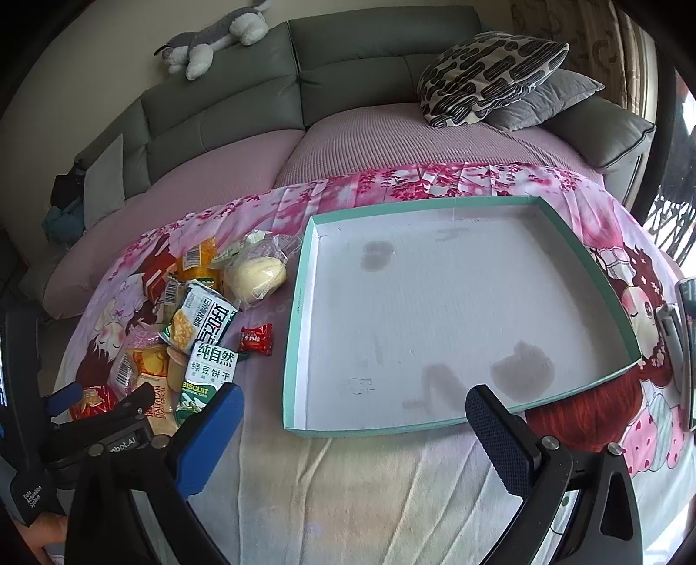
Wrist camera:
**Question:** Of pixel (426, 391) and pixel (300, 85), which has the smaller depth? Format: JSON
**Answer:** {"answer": "pixel (426, 391)"}

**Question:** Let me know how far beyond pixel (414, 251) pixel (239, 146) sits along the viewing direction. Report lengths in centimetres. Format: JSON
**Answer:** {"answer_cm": 45.8}

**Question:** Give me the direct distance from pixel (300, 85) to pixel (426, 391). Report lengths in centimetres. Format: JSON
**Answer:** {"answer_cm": 108.1}

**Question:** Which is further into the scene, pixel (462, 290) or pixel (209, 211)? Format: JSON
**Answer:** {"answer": "pixel (209, 211)"}

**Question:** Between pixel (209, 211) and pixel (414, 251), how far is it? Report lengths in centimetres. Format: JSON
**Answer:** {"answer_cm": 40.0}

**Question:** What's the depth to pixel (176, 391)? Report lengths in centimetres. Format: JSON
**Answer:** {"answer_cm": 21.3}

